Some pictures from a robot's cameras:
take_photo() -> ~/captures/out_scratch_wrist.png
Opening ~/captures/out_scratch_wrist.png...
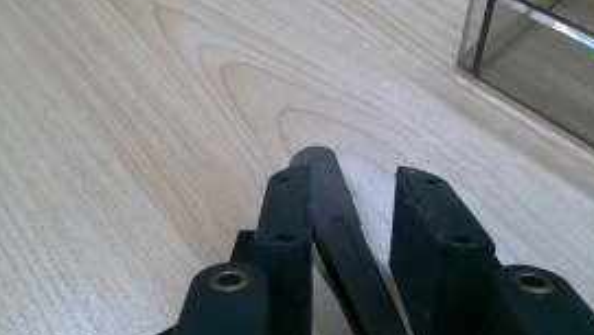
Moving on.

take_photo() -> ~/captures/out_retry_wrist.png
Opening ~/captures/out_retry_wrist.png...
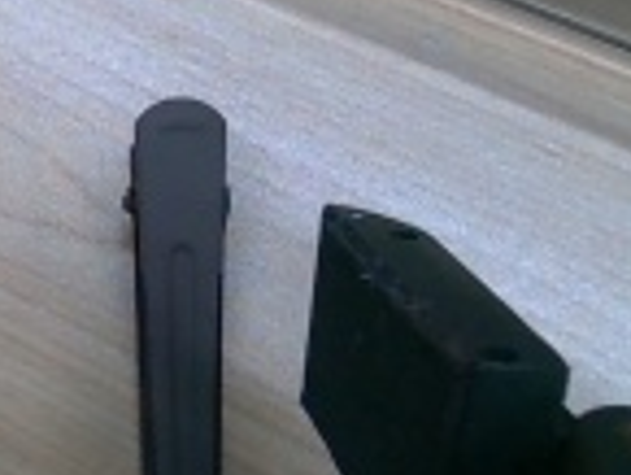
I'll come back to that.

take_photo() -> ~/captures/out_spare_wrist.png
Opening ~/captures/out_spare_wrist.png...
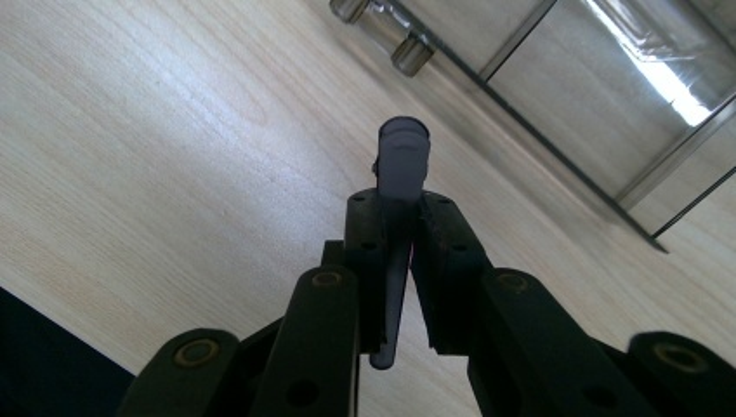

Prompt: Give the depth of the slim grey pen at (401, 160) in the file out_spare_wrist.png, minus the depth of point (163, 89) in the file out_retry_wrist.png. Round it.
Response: -6 cm

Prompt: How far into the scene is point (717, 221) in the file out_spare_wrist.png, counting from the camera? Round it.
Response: approximately 15 cm

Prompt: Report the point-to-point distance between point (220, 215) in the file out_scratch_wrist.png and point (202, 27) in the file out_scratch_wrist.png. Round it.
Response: approximately 8 cm

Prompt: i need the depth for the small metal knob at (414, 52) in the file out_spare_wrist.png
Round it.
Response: approximately 12 cm

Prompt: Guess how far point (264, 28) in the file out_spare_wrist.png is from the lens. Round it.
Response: approximately 13 cm

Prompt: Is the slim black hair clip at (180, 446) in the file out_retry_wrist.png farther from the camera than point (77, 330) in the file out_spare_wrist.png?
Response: no

